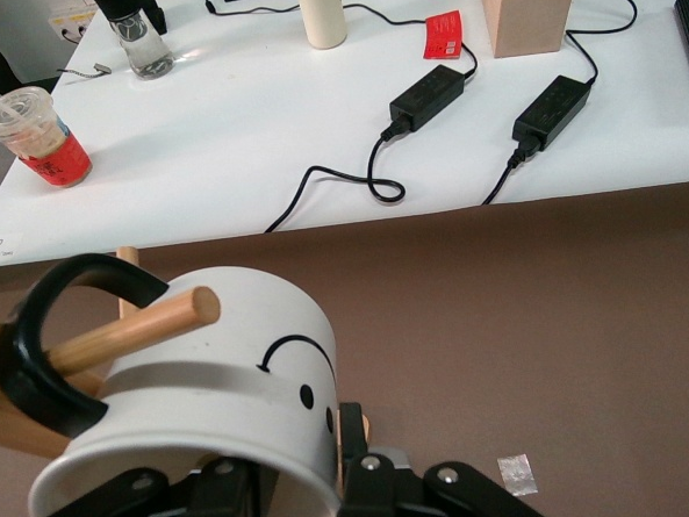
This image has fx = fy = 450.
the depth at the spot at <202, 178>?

24.8 in.

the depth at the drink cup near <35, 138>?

23.6 in.

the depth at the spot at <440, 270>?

19.0 in.

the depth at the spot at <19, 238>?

24.5 in.

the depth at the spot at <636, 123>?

22.2 in.

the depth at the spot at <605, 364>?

15.9 in.

